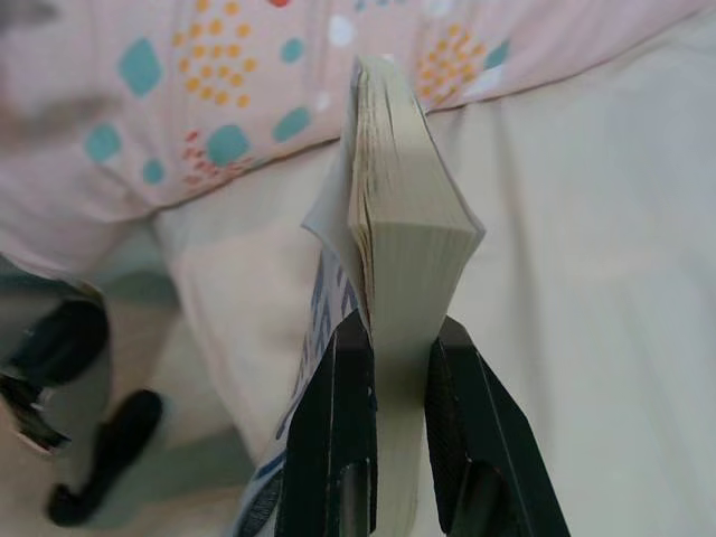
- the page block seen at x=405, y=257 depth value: 0.080 m
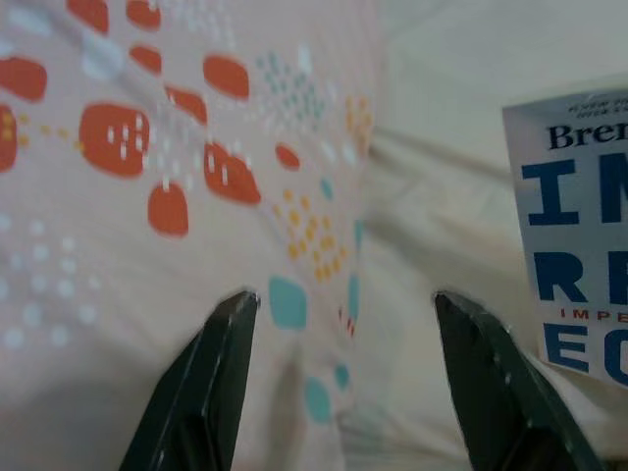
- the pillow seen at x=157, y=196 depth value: 0.190 m
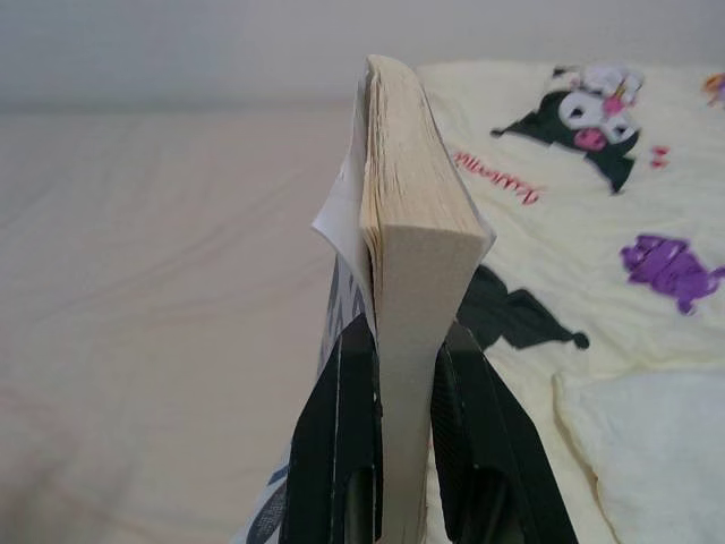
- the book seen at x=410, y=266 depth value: 0.077 m
